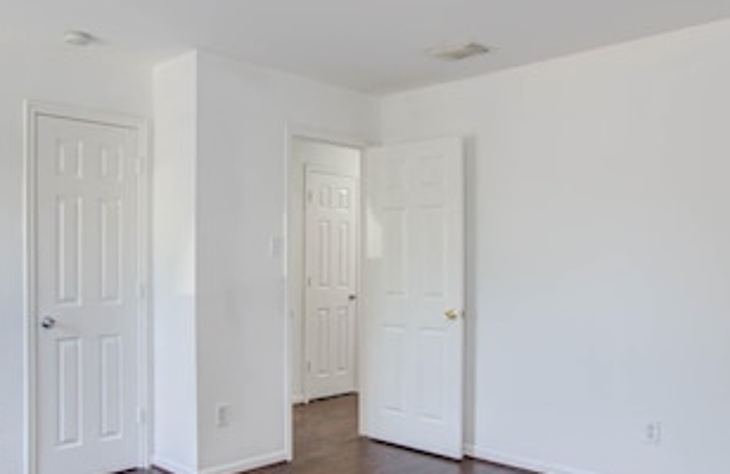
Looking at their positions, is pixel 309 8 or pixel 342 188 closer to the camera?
pixel 309 8

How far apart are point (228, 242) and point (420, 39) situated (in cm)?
158

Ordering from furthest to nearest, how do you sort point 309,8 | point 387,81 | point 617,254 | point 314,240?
point 314,240
point 387,81
point 617,254
point 309,8

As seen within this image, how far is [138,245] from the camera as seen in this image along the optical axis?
4146 millimetres

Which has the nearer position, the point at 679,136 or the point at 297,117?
the point at 679,136

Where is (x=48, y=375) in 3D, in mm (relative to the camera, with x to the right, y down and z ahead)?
(-1758, 768, 3717)

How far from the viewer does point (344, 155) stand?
21.2 ft

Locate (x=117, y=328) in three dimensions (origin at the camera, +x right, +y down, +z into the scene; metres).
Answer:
(-1.48, 0.54, 4.04)

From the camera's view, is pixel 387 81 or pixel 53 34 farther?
pixel 387 81

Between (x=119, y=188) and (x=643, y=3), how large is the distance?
2.92 metres

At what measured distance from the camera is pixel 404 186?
4846 mm

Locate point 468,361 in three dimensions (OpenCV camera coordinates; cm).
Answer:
(65, 81, 459)

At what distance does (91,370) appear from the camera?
3907 mm

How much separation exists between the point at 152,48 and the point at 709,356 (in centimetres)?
338

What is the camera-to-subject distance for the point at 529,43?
156 inches

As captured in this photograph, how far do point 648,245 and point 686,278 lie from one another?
0.26 m

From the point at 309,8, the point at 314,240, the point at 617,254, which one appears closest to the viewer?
the point at 309,8

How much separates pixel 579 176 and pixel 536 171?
10.6 inches

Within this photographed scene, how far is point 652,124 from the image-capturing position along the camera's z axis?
12.7 feet

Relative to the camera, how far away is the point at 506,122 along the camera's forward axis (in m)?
4.48

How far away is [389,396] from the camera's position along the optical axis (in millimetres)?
4880

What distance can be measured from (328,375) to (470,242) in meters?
2.36

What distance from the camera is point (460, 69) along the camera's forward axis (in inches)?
176
